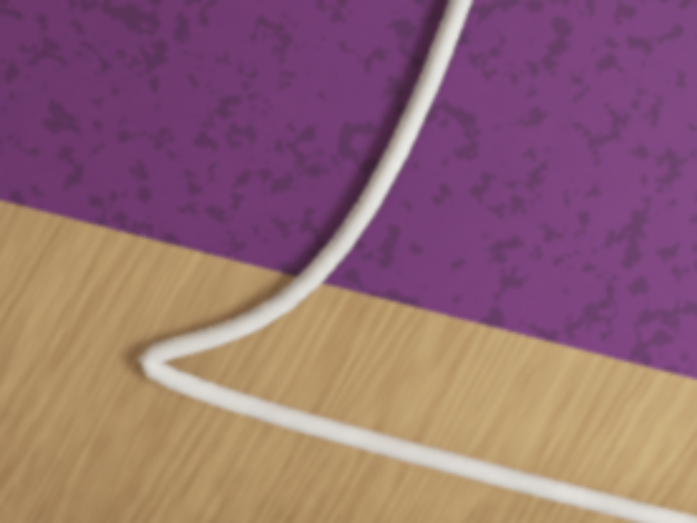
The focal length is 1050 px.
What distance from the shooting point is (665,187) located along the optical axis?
1.161 feet

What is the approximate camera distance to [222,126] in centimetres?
35.3

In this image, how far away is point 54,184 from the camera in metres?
0.359

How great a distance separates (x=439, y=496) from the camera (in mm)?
380

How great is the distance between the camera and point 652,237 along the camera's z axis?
1.174ft
